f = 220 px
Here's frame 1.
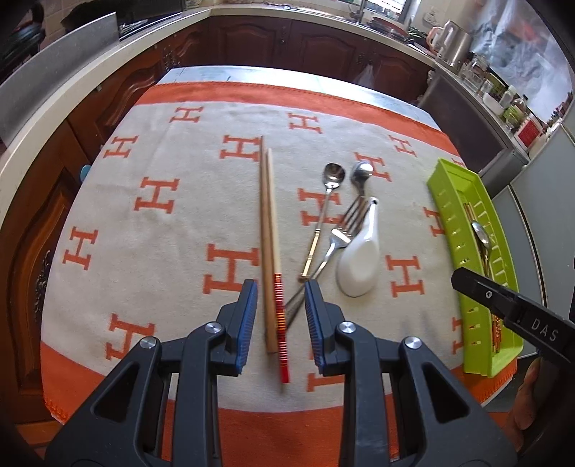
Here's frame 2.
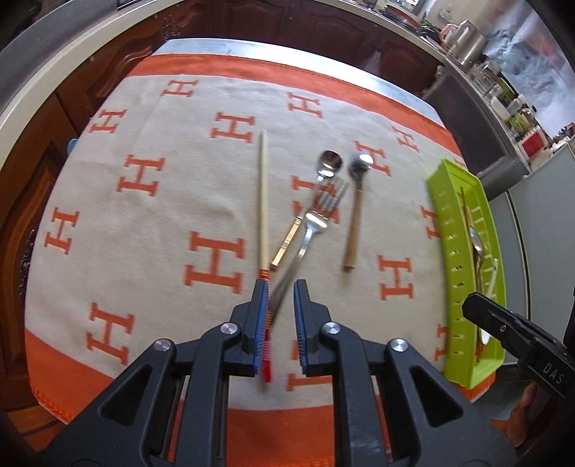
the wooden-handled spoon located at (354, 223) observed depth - 0.208 meters
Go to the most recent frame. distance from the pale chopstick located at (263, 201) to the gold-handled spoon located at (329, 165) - 0.082 meters
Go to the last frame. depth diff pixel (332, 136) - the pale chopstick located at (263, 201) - 0.057 meters
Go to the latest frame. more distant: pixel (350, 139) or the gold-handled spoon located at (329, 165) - pixel (350, 139)
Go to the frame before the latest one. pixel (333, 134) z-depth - 0.291 meters
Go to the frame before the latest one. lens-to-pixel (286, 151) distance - 0.257 meters
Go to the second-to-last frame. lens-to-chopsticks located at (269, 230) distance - 0.200 meters
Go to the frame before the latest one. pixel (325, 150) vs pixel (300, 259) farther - pixel (325, 150)
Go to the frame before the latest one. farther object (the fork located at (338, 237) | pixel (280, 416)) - the fork located at (338, 237)
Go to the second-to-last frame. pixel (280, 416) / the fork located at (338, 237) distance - 0.172 meters
